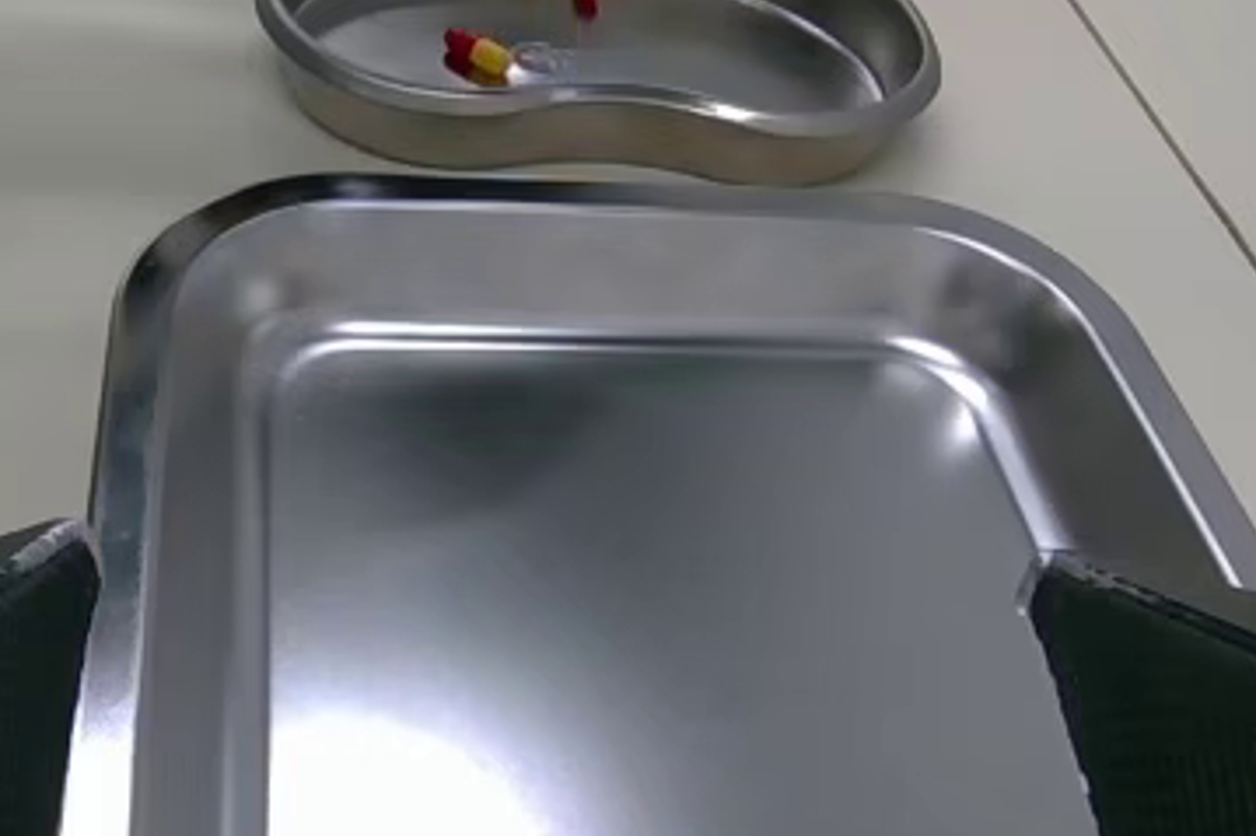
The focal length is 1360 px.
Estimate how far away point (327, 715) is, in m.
0.237
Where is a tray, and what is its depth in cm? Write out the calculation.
Location: (750, 54)
Edges: (259, 15), (937, 52)
Span in pixels = sqrt((937 - 259)**2 + (52 - 15)**2) = 679 px
True span ~ 17.8 cm
Depth = focal length * true span / span in pixels = 1360 * 17.8 / 679 = 35.7 cm
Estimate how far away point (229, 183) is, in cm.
33.2
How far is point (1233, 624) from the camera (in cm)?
7.9
